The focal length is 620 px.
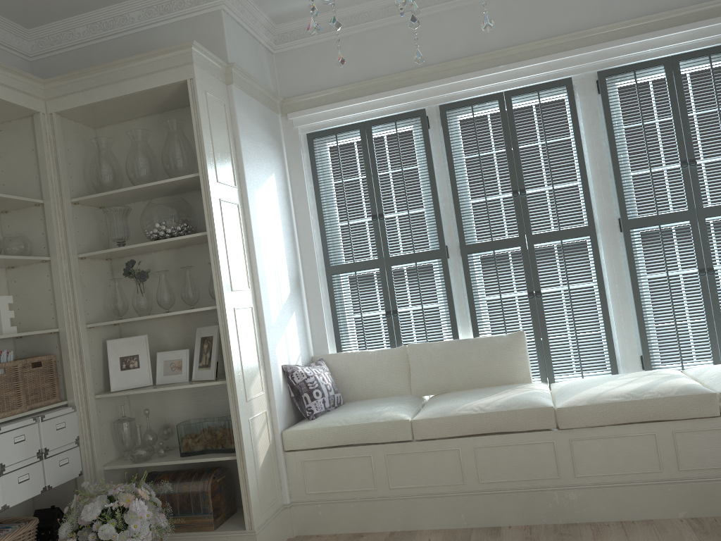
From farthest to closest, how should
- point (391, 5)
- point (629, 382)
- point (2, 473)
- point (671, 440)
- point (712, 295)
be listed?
point (391, 5)
point (712, 295)
point (629, 382)
point (671, 440)
point (2, 473)

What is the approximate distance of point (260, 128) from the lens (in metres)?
4.09

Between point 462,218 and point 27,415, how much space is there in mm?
2862

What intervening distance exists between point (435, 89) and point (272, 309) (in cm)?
185

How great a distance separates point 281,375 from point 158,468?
950 millimetres

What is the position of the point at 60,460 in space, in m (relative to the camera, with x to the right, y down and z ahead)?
(-1.58, 1.00, 3.30)

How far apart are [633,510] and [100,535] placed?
8.54ft

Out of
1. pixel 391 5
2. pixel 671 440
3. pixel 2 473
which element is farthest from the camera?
pixel 391 5

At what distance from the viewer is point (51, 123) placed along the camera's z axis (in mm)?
3611

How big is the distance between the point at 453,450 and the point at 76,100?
2902 mm

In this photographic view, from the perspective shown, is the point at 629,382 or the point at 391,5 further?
the point at 391,5

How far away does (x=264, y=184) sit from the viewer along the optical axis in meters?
4.01

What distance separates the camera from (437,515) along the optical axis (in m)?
3.46

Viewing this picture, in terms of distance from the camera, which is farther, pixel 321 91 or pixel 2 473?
pixel 321 91

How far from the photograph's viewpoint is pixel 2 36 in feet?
12.7

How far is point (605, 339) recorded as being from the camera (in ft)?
13.0

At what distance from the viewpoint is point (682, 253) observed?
3845mm

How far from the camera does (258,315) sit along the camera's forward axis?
12.2 feet

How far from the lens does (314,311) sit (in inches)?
176

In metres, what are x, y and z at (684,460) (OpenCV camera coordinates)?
(1.64, 0.96, 3.16)

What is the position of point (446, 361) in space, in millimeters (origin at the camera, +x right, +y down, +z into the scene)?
(561, 593, 4064)

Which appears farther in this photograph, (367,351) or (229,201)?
(367,351)

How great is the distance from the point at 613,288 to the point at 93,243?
10.7ft
